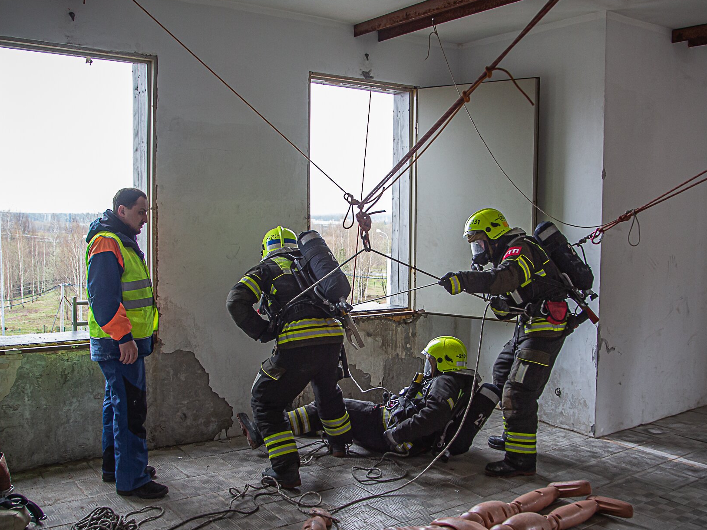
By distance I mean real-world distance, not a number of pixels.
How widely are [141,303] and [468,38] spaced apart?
3.99 meters

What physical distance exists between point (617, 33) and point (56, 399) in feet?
16.8

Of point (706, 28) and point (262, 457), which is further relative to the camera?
point (706, 28)

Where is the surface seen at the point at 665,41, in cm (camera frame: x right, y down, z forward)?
(275, -197, 570)

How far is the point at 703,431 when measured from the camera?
5.50 m

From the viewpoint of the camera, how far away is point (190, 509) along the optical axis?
12.4 feet

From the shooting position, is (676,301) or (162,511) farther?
(676,301)

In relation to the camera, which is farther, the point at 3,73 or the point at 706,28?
the point at 706,28

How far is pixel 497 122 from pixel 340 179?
149cm

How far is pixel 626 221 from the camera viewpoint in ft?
17.8

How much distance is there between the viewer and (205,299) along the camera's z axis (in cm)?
509

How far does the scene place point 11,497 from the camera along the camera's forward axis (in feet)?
11.6

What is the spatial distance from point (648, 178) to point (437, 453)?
2987 millimetres

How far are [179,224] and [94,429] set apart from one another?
1613mm

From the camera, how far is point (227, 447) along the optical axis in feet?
16.3

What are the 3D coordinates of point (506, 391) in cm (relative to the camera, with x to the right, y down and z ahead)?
(107, 89, 454)

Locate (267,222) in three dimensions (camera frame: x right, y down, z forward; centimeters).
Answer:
(-71, -35, 538)

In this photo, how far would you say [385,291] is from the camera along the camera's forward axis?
6.49 meters

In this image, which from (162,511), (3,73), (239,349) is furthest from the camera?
(239,349)

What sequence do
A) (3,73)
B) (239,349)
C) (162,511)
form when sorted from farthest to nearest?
(239,349) > (3,73) > (162,511)

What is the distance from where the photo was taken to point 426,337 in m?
6.35

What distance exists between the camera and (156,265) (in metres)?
4.87

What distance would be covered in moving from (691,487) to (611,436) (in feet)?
3.69
